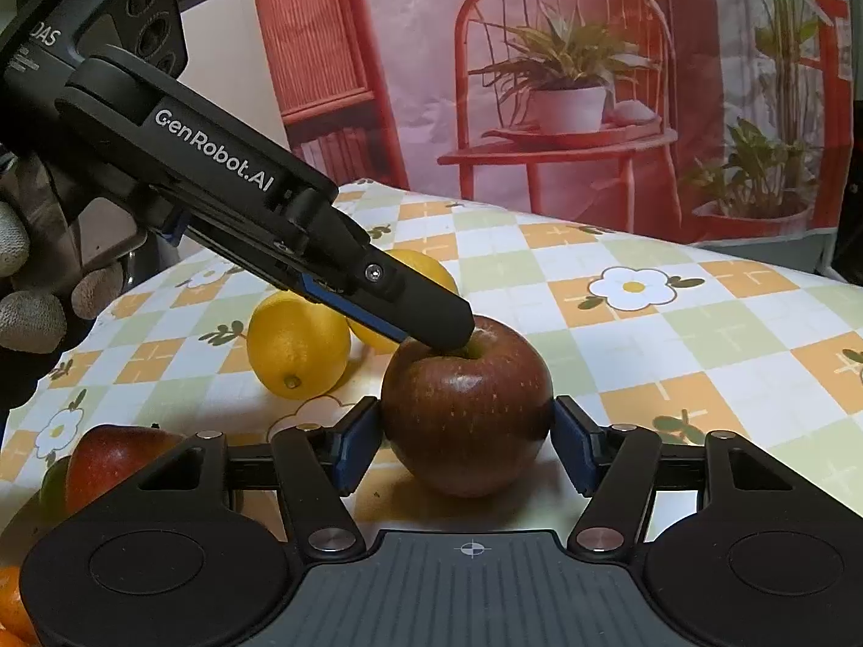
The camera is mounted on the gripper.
Considering only horizontal position, should the cloth near 794,361 be moved right or left to be centred in the frame?
Answer:
left
Is the dark red apple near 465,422 narrow enough to be grasped by fingers that can open only to 0.08 m?
Answer:
yes
Which direction, right or left, would a robot push the dark red apple to get it to the cloth near 794,361?
Answer:
right
The cloth near 794,361 is fixed in place. Closer to the camera or farther from it: which way does the dark red apple have to go to reach it?
Answer:
farther
